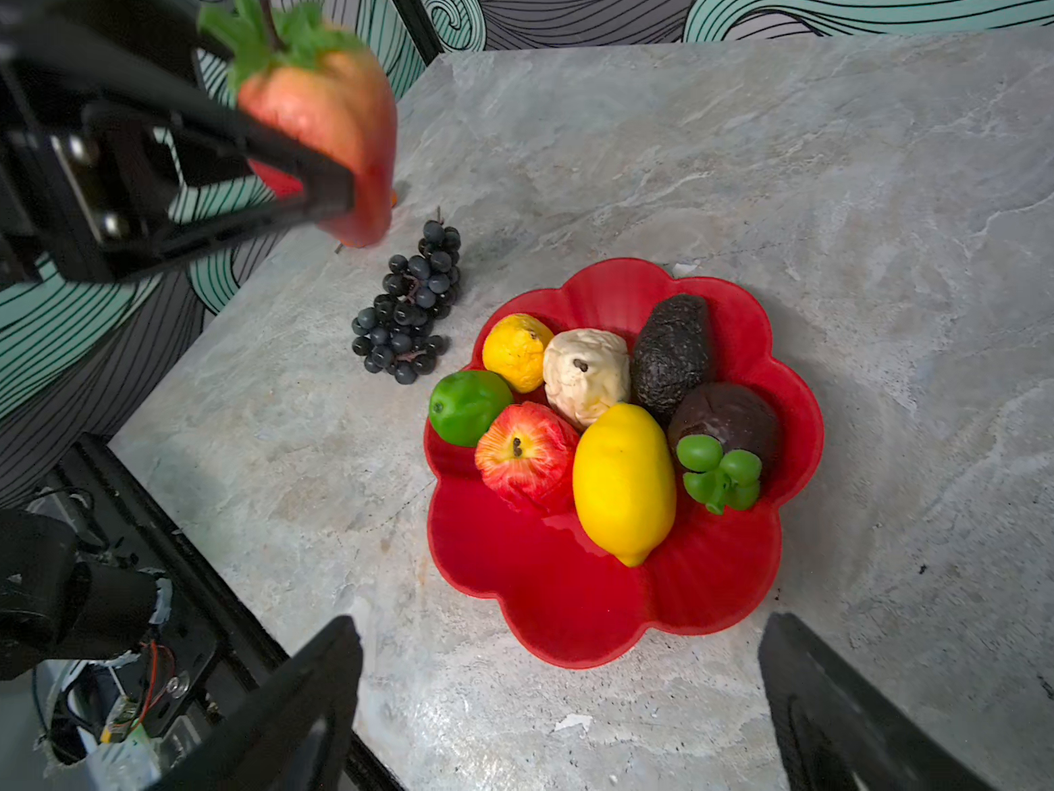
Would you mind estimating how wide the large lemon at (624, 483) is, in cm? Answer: 6 cm
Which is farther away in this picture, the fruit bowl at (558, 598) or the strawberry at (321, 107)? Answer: The fruit bowl
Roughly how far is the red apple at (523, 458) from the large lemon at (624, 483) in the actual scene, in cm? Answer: 6 cm
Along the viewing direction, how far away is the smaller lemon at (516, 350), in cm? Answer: 33 cm
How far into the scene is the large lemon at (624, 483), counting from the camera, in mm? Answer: 261 mm
